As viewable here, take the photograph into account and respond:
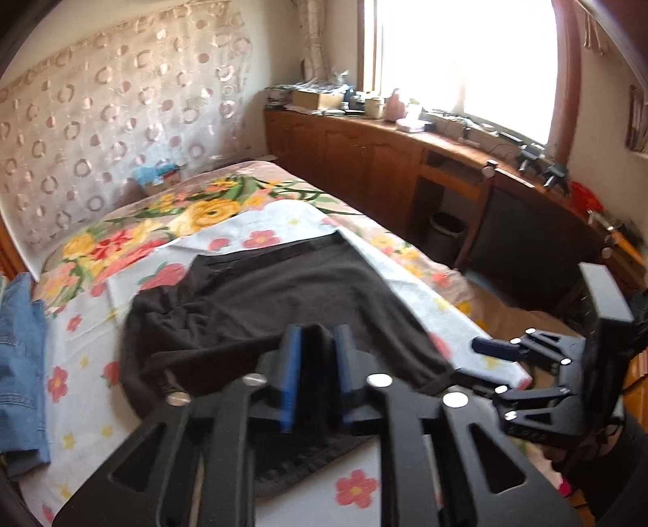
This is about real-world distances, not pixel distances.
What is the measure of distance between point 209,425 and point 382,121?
1.683 metres

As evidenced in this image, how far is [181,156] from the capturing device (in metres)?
1.552

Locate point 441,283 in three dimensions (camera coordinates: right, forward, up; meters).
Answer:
(0.348, 0.651, -0.030)

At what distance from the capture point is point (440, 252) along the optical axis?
1.253 m

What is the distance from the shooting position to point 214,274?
297mm

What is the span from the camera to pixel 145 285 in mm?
291

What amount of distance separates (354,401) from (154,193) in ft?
5.714

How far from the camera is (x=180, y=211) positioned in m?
0.917

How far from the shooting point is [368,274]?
0.306m

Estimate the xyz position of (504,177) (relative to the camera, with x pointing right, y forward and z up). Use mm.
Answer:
(484, 483, 247)

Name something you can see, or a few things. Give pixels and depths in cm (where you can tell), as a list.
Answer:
- wooden cabinet [361, 154]: 135.8 cm
- white flowered sheet [81, 357]
- bin [446, 235]: 120.1 cm

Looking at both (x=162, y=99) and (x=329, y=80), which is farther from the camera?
(x=329, y=80)

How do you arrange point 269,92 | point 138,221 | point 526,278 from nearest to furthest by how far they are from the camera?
point 526,278 < point 138,221 < point 269,92

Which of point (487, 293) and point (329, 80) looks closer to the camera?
point (487, 293)

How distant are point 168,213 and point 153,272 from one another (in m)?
0.765

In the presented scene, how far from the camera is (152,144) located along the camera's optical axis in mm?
1349

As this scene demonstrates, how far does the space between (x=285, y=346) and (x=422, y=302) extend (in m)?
0.228

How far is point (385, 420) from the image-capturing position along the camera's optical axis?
0.061 m
